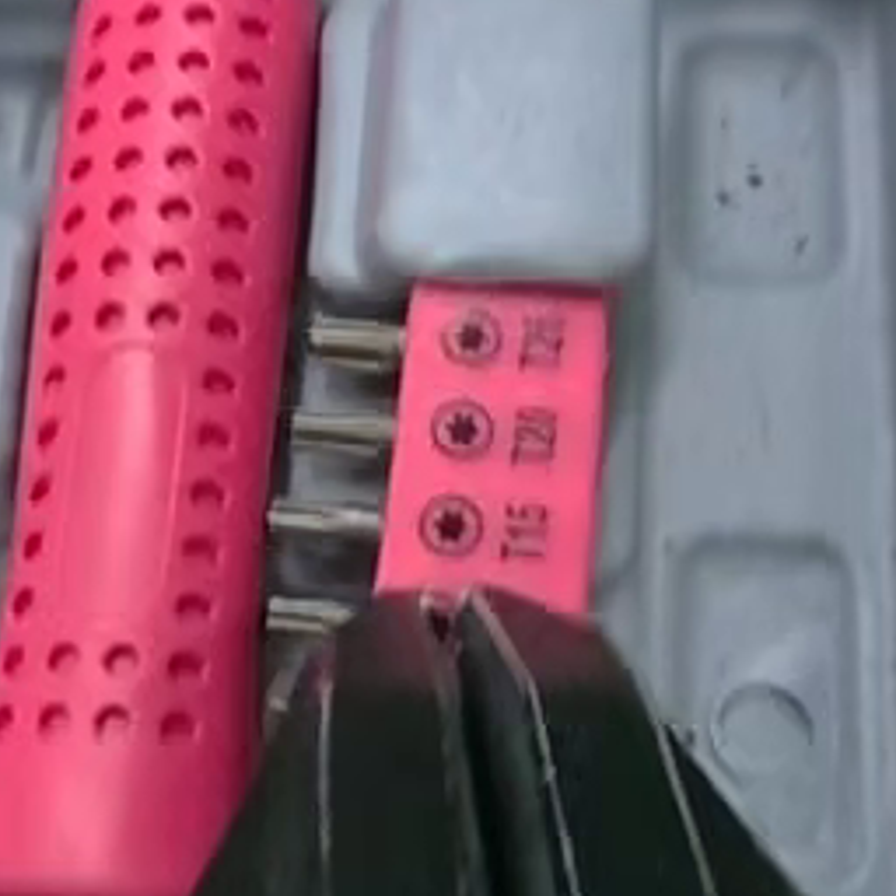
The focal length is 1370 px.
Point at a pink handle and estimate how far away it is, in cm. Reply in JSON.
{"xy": [117, 729], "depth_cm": 10.2}
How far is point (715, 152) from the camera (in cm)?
12.3
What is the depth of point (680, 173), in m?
0.123
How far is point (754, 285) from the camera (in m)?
0.119
